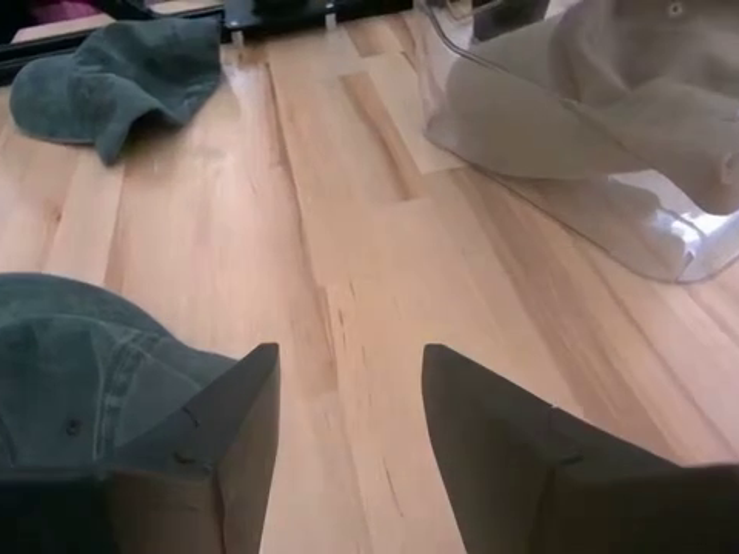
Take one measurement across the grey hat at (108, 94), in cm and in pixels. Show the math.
True span ~ 19.6 cm
Edges: (28, 134), (218, 40)
Span in pixels = sqrt((218 - 28)**2 + (134 - 40)**2) = 212 px
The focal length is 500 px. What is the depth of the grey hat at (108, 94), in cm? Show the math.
Depth = focal length * true span / span in pixels = 500 * 19.6 / 212 = 46.2 cm
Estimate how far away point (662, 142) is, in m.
0.260
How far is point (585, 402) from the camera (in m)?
0.235
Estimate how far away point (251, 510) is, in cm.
7.8
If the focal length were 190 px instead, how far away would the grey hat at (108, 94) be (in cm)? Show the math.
Depth = focal length * true span / span in pixels = 190 * 19.6 / 212 = 17.6 cm
